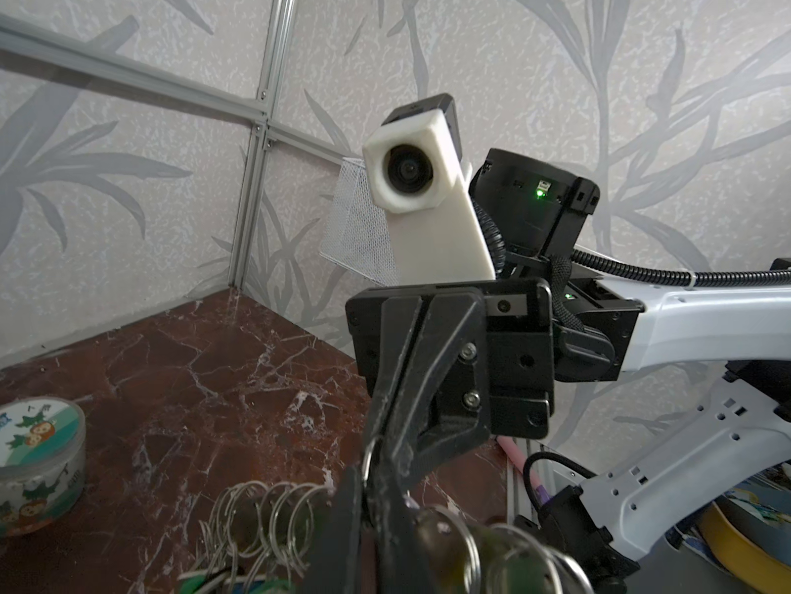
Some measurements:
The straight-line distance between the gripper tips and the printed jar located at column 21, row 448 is 37.9 cm.
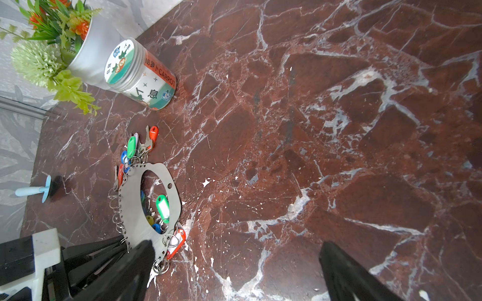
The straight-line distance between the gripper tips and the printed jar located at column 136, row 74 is 28.2 cm.
